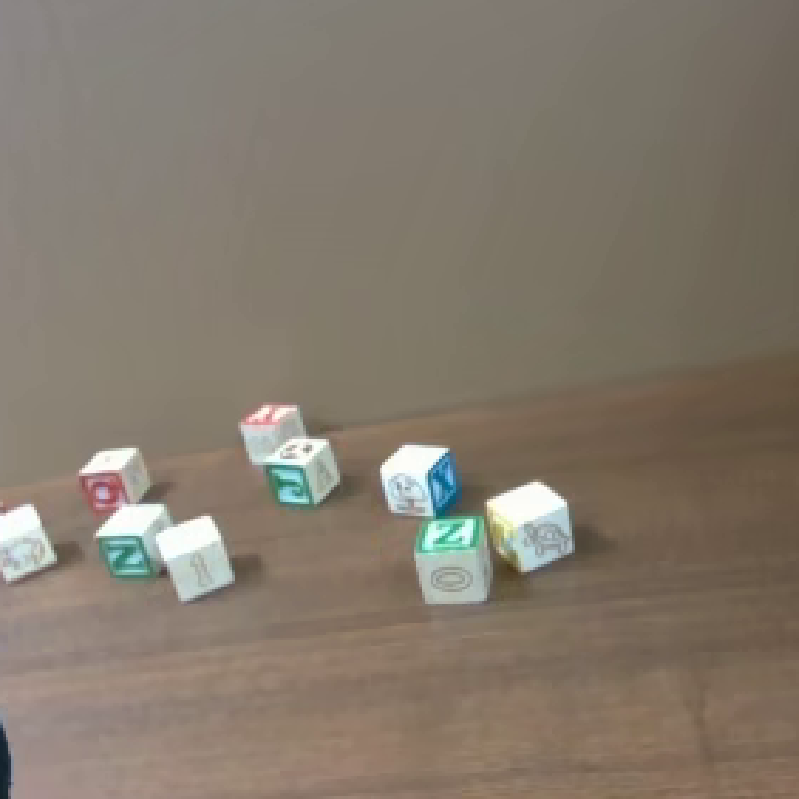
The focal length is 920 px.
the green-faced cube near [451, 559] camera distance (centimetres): 43.0
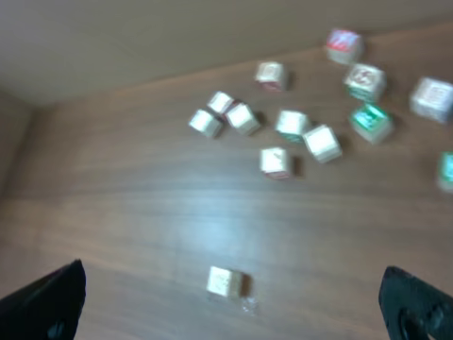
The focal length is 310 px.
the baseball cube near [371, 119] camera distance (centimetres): 35.7
